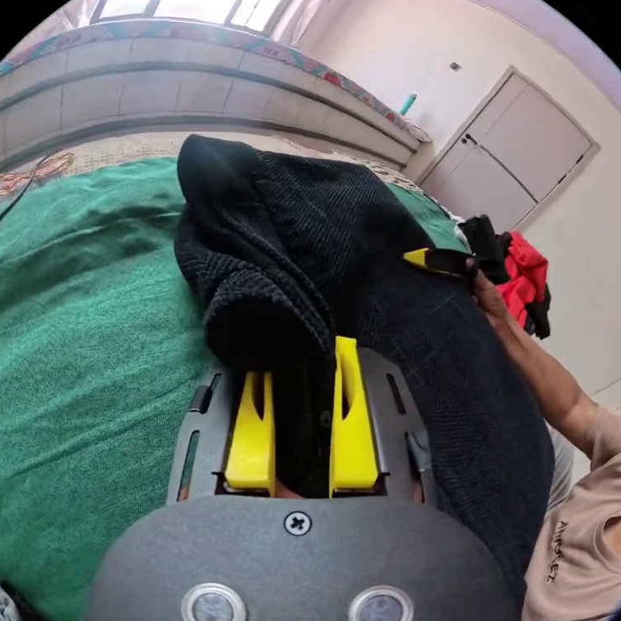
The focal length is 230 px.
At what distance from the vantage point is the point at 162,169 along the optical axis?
0.314 m

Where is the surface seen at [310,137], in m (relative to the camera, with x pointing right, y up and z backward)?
(0.006, 1.315, -1.528)

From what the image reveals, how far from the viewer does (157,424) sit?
0.146 metres

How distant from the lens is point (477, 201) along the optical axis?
2302mm

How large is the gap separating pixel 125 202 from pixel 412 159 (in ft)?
11.365

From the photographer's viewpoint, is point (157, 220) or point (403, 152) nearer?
point (157, 220)

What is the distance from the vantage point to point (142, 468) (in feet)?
0.397

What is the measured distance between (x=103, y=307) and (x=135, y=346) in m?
0.064

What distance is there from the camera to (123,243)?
231mm

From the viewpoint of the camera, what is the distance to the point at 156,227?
264 mm

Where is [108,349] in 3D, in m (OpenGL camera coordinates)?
(-0.181, -0.029, -0.161)

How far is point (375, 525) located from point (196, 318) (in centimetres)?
22.7

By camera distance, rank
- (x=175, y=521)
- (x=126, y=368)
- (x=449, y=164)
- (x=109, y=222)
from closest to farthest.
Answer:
1. (x=175, y=521)
2. (x=126, y=368)
3. (x=109, y=222)
4. (x=449, y=164)

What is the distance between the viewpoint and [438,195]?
262.2 cm

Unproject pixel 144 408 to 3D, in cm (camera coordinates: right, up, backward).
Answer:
(-13.4, -7.5, -14.8)

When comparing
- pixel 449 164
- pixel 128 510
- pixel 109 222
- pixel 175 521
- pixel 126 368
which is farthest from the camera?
pixel 449 164

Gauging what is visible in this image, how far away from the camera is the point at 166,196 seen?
0.282 meters

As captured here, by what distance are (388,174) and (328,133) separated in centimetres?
87.2

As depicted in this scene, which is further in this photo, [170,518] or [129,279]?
[129,279]

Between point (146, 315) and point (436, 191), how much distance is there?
340.3 cm

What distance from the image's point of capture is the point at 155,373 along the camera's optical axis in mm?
170

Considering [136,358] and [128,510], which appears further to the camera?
[136,358]

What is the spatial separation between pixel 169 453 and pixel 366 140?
2586 mm
